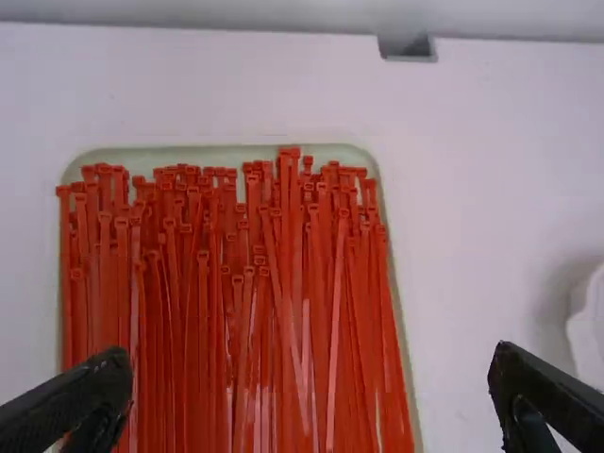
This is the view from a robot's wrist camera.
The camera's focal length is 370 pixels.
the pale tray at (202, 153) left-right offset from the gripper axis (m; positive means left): 0.092
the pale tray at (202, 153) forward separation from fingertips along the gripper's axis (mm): 239
